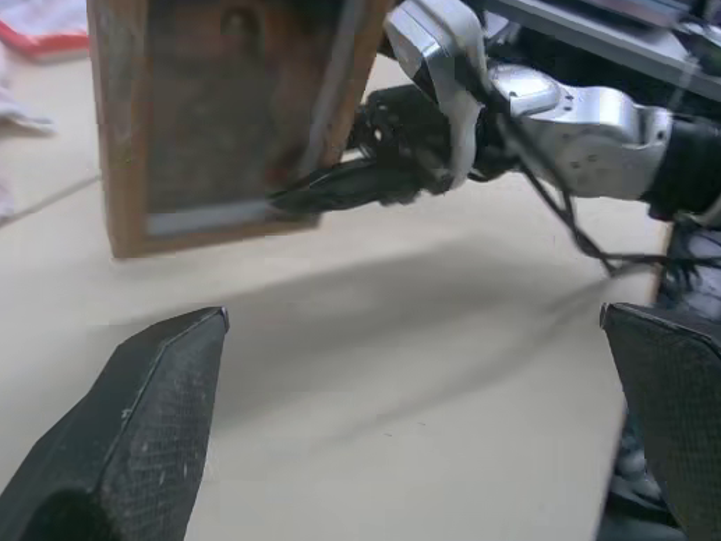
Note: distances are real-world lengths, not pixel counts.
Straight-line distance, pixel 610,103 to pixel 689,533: 0.306 m.
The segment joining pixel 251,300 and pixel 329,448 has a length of 0.101 m.
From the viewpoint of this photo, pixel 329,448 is 0.271 m away.
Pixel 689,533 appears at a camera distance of 0.074 m.
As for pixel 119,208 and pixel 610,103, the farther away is pixel 610,103.
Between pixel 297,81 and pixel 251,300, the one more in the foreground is pixel 297,81.
